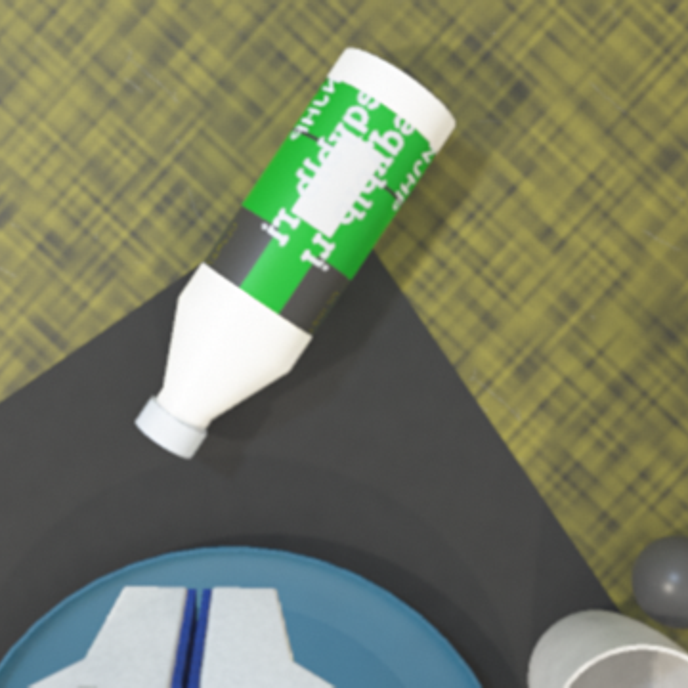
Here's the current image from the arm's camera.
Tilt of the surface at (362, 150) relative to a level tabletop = 5 deg
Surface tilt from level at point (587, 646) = 88 deg
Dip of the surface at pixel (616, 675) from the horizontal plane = 0 deg
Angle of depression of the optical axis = 87 deg
